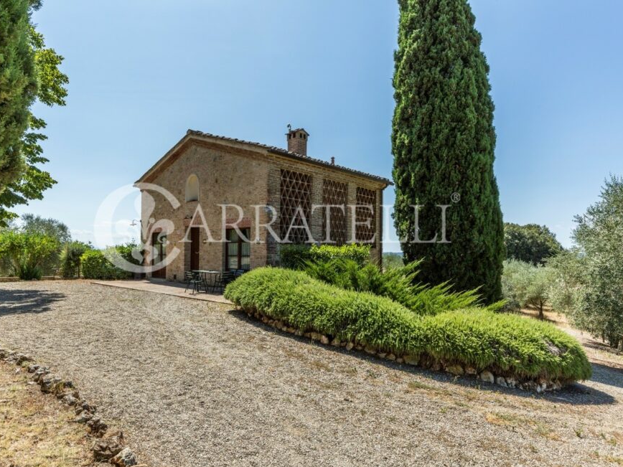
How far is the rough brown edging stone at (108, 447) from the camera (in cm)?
266.8
